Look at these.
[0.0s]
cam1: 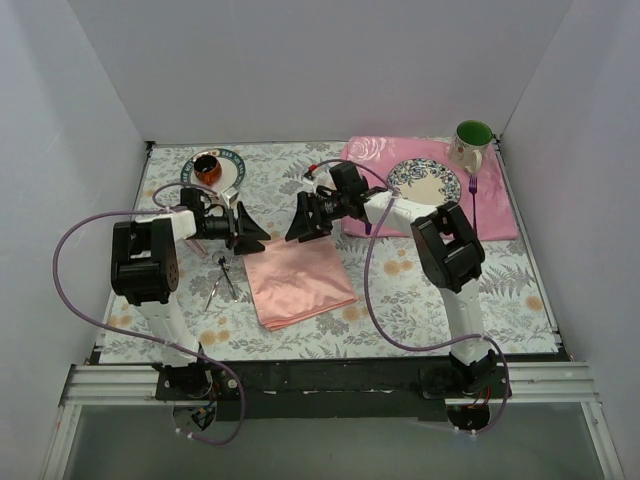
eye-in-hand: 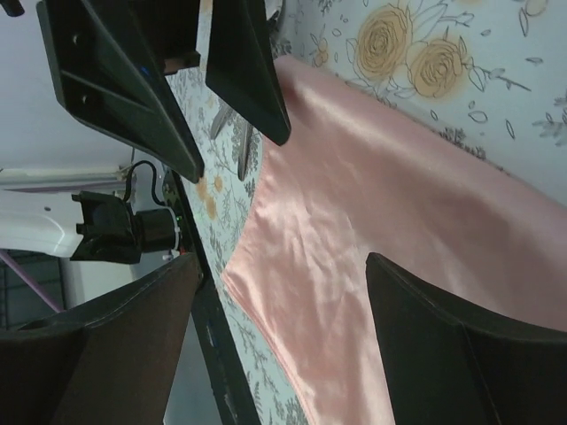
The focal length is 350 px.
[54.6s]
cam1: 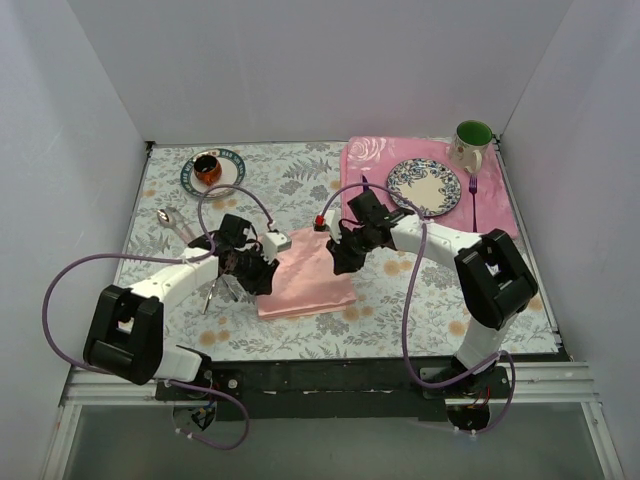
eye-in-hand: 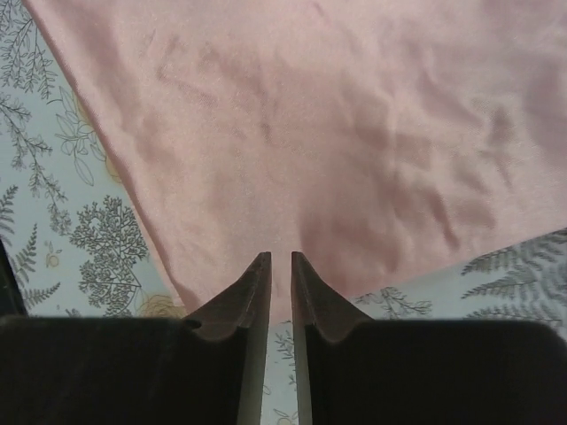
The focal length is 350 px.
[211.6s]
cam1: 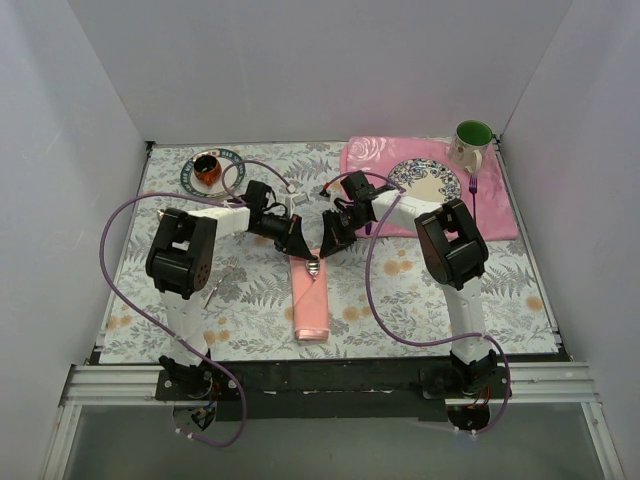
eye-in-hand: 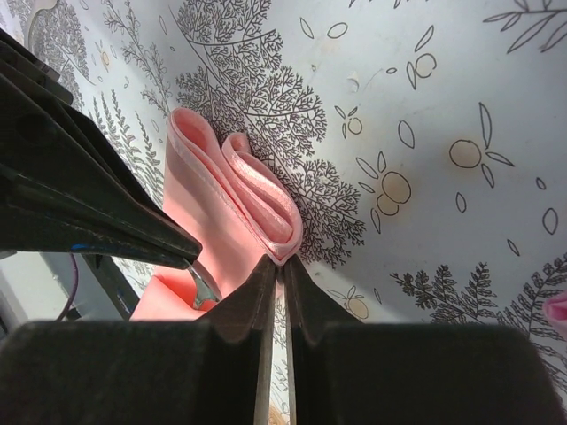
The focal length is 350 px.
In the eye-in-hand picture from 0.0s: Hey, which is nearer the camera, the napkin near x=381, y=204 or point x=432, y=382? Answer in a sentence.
The nearer to the camera, of the napkin near x=381, y=204 and point x=432, y=382, is point x=432, y=382.
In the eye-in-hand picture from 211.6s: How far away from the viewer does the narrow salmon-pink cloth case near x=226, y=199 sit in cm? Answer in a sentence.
The camera is separated from the narrow salmon-pink cloth case near x=226, y=199 by 14.9 cm.
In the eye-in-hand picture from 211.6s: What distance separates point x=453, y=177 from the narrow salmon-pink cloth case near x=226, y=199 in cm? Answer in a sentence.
The distance of point x=453, y=177 from the narrow salmon-pink cloth case near x=226, y=199 is about 8.8 cm.
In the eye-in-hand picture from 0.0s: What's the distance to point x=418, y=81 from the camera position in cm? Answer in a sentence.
Looking through the camera, point x=418, y=81 is about 17.7 cm away.
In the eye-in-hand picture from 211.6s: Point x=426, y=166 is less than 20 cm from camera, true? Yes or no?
yes
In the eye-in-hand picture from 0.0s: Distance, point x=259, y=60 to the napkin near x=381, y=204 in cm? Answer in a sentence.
As the crow flies, point x=259, y=60 to the napkin near x=381, y=204 is 10.6 cm.
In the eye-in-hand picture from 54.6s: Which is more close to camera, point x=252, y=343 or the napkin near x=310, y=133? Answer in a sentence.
Comparing how far point x=252, y=343 and the napkin near x=310, y=133 are from the camera, the nearer is point x=252, y=343.
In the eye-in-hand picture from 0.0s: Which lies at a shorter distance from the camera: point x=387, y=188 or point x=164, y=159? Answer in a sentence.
Of point x=387, y=188 and point x=164, y=159, the lower depth value goes to point x=164, y=159.
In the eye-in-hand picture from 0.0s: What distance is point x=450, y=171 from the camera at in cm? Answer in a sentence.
The camera is separated from point x=450, y=171 by 16.7 cm.
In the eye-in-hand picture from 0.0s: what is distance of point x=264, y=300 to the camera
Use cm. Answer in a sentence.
Seen from the camera, point x=264, y=300 lies at a depth of 32.1 cm.
